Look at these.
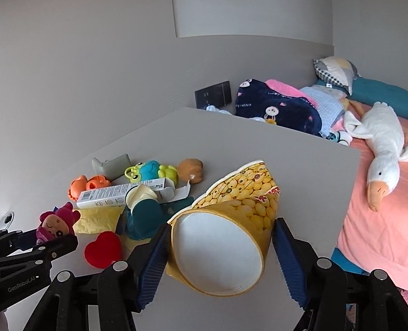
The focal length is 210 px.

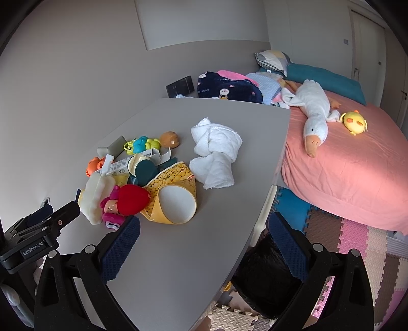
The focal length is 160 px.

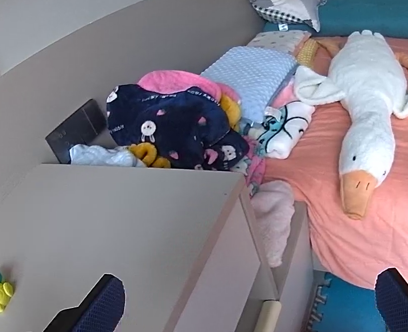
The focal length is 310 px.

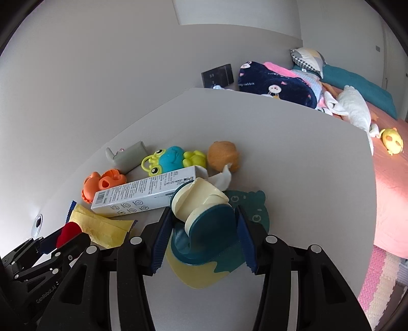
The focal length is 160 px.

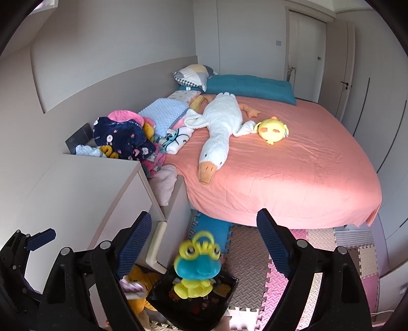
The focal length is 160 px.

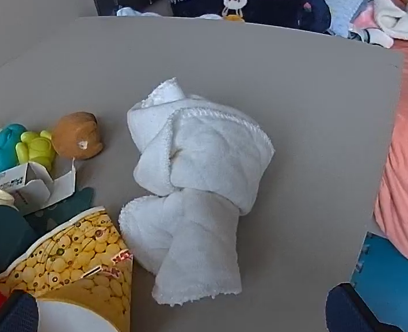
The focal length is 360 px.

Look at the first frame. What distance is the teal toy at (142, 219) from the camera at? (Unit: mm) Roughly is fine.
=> 217
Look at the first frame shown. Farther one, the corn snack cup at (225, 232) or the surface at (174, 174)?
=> surface at (174, 174)
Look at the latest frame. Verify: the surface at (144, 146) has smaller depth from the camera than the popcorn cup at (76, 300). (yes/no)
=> No.
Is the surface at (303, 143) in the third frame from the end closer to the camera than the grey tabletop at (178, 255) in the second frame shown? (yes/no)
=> No.
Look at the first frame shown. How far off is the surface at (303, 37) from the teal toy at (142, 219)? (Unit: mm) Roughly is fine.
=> 1579
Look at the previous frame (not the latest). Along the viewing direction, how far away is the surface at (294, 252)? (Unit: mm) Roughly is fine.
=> 71
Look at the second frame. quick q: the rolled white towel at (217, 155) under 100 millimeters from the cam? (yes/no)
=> No.
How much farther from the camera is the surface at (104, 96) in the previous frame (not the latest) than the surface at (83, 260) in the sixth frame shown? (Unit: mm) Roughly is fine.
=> 524
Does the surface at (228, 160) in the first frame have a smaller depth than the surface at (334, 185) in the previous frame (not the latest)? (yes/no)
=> Yes.
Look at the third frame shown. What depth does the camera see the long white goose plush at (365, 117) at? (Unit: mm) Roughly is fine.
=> 705
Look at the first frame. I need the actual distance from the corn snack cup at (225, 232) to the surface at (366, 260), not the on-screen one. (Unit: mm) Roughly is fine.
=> 968
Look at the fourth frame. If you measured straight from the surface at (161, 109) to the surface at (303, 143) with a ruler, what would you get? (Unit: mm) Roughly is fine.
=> 329
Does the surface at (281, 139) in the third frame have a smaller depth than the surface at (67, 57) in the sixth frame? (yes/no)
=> No.
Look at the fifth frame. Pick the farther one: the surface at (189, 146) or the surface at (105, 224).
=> surface at (189, 146)
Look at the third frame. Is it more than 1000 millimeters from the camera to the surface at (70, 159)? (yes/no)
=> No.
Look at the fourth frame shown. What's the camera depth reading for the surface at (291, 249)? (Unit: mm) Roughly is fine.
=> 70
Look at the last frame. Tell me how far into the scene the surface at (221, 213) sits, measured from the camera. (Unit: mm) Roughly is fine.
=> 157
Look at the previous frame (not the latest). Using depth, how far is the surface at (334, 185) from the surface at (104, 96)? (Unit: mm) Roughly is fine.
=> 1410
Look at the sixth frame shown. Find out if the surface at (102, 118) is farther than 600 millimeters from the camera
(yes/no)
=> No.
